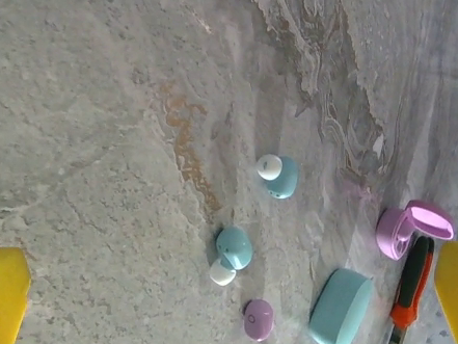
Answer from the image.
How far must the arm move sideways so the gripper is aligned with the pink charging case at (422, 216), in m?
right 0.178 metres
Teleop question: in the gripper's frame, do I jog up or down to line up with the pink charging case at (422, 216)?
down
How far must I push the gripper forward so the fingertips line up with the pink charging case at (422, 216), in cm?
22.6 centimetres
